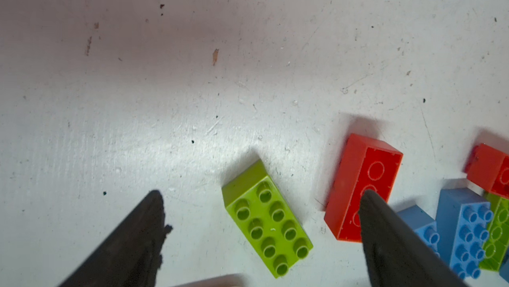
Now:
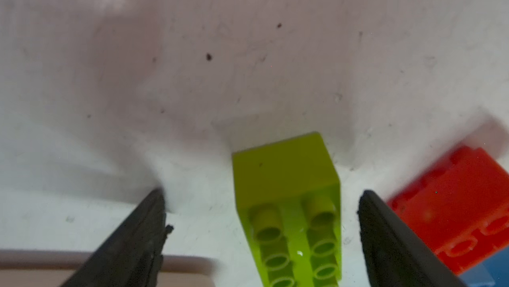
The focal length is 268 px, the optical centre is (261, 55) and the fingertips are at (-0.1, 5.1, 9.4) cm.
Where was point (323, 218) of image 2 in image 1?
[267, 194]
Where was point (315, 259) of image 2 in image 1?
[280, 227]
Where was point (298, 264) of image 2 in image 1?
[277, 239]
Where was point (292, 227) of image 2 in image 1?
[257, 209]
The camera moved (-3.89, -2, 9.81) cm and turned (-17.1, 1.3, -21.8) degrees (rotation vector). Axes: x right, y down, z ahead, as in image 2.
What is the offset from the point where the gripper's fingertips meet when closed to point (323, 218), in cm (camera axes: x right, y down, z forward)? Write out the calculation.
Match in image 1: (267, 194)
Lens distortion: small
Corrected for the turn = (267, 194) rotated by (17.1, -1.3, 21.8) degrees = (228, 98)
Parallax in y = 98 − 218 = -120 px
Pixels from centre = 98 − 55 = 43 px
Depth = (focal length × move down − pixels from centre × move ahead) / parallax = (268 × (-2) − 43 × 9.81) / (-120) = (-536 − 421.83) / (-120) = -957.83 / (-120) = 8.0 cm
Right of the camera ≈ 1.8 cm
Down from the camera ≈ 4.5 cm
Offset = (right, down, depth) − fingertips = (1.8, 4.5, 8.0) − (-0.1, 5.1, 9.4) = (1.9, -0.6, -1.4) cm
Between the fingers? maybe
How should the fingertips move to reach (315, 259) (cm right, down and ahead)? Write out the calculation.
Match in image 1: (280, 227)
Lens distortion: small
Corrected for the turn = (280, 227) rotated by (17.1, -1.3, 21.8) degrees = (229, 126)
Parallax in y = 126 − 259 = -133 px
Pixels from centre = 126 − 55 = 71 px
Depth = (focal length × move down − pixels from centre × move ahead) / parallax = (268 × (-2) − 71 × 9.81) / (-133) = (-536 − 696.51) / (-133) = -1232.51 / (-133) = 9.3 cm
Right of the camera ≈ 1.8 cm
Down from the camera ≈ 6.6 cm
Offset = (right, down, depth) − fingertips = (1.8, 6.6, 9.3) − (-0.1, 5.1, 9.4) = (1.9, 1.5, -0.1) cm
Between the fingers? maybe
